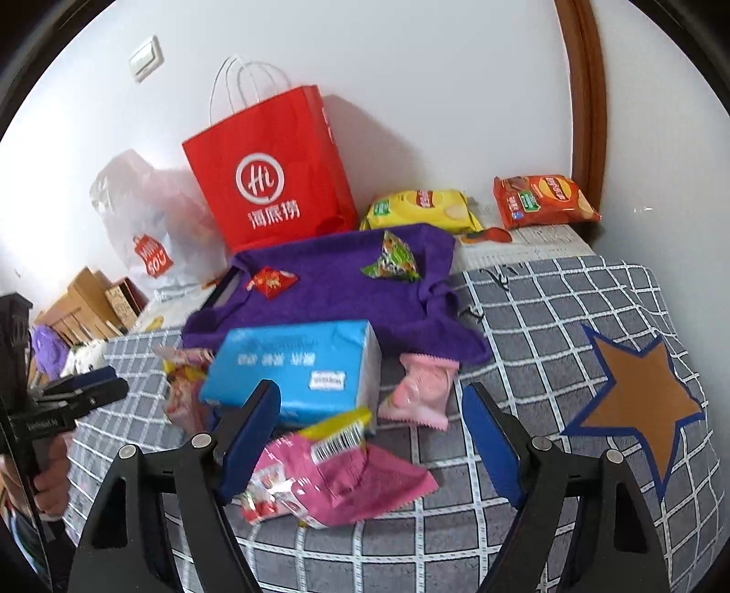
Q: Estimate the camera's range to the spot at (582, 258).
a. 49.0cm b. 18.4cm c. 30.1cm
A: c.
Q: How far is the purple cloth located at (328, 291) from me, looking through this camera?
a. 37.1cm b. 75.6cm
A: a.
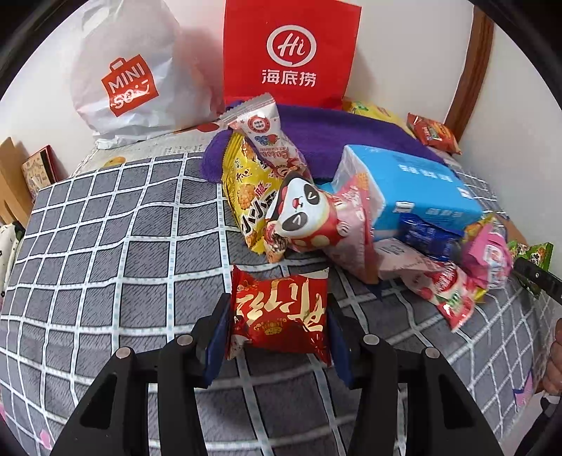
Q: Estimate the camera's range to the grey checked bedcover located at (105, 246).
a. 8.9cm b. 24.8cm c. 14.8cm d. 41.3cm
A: c.
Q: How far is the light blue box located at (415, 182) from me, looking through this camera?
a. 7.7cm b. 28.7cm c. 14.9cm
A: c.
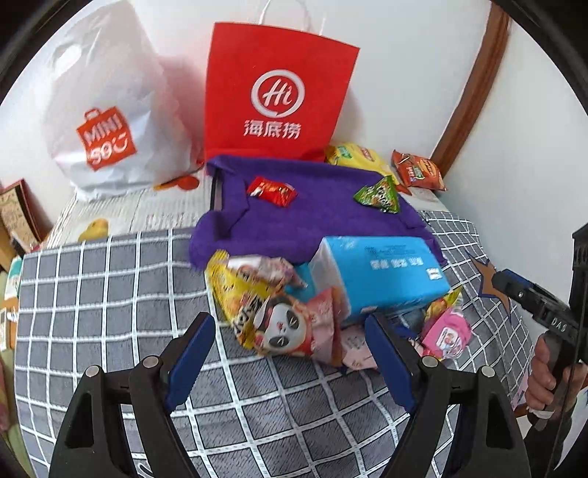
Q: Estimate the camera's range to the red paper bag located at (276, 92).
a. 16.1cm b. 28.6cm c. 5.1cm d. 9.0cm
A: b.
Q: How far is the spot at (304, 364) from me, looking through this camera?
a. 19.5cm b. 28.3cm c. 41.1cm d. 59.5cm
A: a.
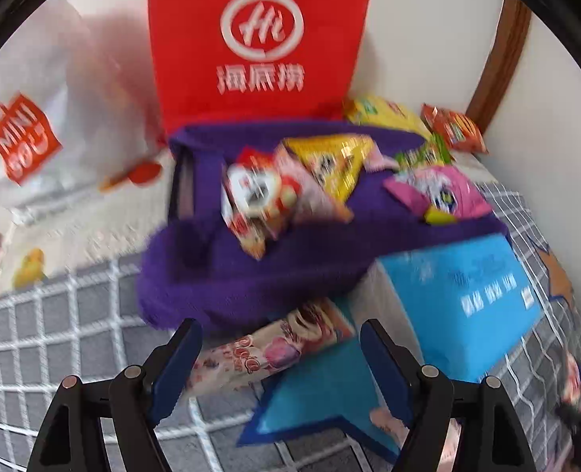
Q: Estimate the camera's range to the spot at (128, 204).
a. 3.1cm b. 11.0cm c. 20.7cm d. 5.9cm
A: c.
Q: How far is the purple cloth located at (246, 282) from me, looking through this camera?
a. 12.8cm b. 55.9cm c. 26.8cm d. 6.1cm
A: a.
